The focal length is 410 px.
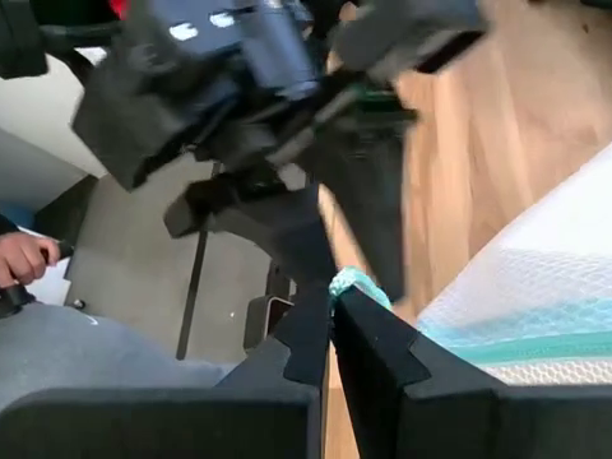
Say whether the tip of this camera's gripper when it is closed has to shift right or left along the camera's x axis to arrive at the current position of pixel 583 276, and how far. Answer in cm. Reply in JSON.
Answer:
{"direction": "right", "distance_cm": 15.0}

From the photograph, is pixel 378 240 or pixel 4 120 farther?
pixel 4 120

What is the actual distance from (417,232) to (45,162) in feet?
11.379

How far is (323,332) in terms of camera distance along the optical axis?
7.5cm

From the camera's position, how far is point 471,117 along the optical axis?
13.23 inches

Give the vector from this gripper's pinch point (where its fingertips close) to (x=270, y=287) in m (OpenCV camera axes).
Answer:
(-0.037, 0.030, 0.238)

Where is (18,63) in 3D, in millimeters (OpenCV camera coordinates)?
(-116, -67, 163)

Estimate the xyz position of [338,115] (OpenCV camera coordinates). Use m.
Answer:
(0.012, -0.042, 0.152)

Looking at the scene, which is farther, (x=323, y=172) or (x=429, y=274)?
(x=429, y=274)

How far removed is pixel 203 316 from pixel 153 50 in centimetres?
176.4

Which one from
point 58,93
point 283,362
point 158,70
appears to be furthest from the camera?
point 58,93

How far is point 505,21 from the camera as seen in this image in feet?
1.156

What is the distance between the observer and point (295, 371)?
6.1 cm

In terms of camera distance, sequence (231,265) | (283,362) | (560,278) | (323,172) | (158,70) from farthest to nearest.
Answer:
(231,265) > (560,278) > (323,172) > (158,70) > (283,362)

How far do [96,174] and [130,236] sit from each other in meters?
1.105

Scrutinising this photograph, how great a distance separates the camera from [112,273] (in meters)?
2.537

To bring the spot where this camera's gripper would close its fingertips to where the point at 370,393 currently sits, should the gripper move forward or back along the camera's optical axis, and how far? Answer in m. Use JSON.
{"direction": "back", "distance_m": 0.036}

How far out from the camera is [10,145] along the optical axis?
112.82 inches

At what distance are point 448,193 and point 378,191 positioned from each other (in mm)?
176

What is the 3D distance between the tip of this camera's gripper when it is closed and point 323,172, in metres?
0.072

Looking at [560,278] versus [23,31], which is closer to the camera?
[23,31]

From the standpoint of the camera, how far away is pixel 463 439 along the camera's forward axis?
0.140ft

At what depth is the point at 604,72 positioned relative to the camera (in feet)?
0.921

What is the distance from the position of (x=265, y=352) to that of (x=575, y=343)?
227 mm

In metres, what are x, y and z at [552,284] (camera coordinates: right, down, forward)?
(0.145, 0.033, 0.246)

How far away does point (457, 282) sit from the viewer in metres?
0.286

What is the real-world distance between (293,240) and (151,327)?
2.028m
